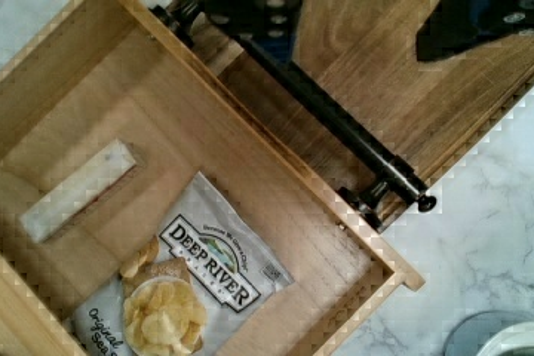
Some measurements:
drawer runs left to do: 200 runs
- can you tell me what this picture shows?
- an open wooden drawer with a black bar handle holds a bag of deep river chips and a small pale bar, with a white marbled surface around it.
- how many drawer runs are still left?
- there are 200 runs left to do.
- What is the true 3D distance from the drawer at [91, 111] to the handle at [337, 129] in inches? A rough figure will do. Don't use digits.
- Ten inches.
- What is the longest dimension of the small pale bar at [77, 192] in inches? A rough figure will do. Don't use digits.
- Five inches.
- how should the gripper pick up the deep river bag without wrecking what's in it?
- pinch it gently by a loose edge of the bag so the chips inside don't get crushed.
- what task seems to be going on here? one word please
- organizing
